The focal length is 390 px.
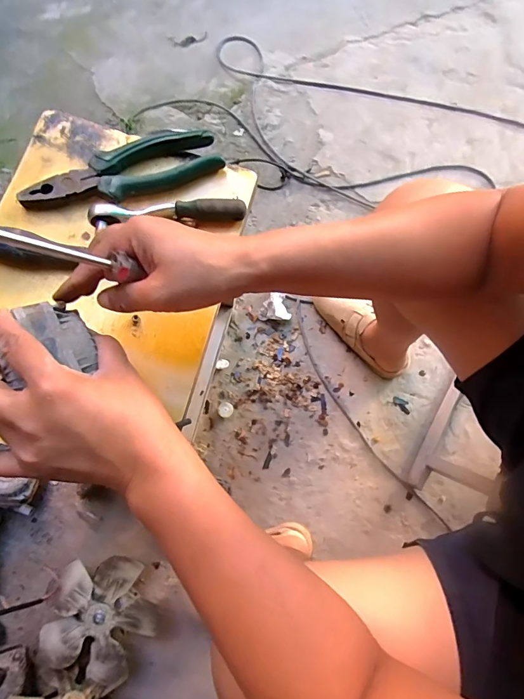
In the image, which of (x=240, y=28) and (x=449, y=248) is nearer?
(x=449, y=248)

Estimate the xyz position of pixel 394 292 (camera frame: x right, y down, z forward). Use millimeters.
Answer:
(107, -46, 315)

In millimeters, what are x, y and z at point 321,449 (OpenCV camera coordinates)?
(117, 197, 772)

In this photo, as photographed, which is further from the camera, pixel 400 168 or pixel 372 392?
pixel 400 168

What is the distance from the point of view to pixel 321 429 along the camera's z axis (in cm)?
78.2

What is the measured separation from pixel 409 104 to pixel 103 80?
76.1cm

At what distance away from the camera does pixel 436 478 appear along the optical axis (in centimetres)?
78.8

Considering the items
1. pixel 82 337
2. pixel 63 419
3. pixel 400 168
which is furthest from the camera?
pixel 400 168

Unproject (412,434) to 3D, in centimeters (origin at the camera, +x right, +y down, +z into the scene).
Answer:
(30.4, 17.2, 78.9)

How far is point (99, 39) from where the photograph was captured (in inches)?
39.24

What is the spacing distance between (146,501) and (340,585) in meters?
0.218

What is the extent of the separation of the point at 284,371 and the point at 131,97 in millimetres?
782

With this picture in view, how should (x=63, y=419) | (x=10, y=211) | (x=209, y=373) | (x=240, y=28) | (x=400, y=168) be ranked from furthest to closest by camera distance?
(x=240, y=28), (x=400, y=168), (x=209, y=373), (x=10, y=211), (x=63, y=419)

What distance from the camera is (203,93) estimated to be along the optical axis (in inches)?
38.46

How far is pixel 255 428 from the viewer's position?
0.779 meters

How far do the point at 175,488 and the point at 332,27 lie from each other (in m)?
1.263

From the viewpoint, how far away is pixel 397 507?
763mm

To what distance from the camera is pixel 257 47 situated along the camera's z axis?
1023 millimetres

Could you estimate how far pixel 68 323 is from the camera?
11.35 inches

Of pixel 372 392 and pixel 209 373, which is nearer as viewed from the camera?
pixel 209 373

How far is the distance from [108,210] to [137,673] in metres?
0.785

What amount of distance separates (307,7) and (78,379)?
1.274m

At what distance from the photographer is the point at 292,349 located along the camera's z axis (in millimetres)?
829
